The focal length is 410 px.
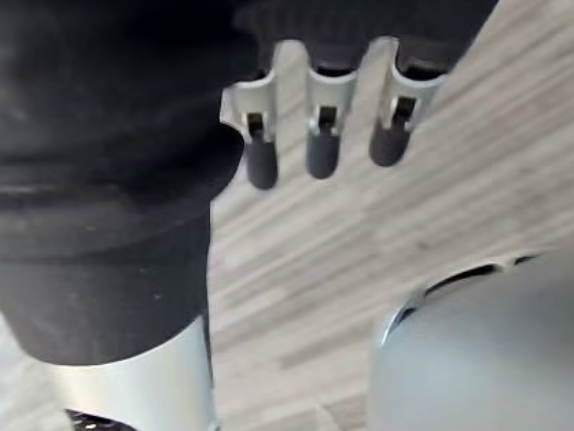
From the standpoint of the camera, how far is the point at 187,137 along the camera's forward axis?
0.09 metres

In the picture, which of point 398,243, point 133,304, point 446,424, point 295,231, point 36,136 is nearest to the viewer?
point 36,136

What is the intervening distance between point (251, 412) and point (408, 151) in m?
0.50

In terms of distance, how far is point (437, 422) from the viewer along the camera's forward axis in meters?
0.17

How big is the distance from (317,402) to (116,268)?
0.60 m

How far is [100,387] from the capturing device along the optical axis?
10.4cm

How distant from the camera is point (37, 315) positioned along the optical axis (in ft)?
0.33

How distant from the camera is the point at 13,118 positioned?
75 mm

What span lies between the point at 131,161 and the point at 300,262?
1.978 ft

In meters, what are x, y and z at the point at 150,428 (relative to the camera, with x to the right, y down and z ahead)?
(-0.036, 0.056, 0.107)

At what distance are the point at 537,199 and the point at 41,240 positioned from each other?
0.55 m

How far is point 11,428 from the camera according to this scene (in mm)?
1136

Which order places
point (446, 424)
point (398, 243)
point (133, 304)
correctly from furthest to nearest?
1. point (398, 243)
2. point (446, 424)
3. point (133, 304)

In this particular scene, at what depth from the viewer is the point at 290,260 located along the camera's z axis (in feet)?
2.27

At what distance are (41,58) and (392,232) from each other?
1.847 feet

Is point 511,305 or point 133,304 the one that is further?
point 511,305

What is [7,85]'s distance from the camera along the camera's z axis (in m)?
0.07

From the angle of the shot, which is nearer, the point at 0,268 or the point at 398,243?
the point at 0,268

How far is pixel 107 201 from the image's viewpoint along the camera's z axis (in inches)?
3.41

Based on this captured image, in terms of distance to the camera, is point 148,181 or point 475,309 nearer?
point 148,181

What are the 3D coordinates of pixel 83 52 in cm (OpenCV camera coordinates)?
(-3.4, -2.7, 7.4)

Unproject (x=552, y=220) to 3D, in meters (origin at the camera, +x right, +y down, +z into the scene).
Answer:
(0.321, 0.006, 0.487)

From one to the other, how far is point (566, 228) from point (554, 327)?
39.8 cm
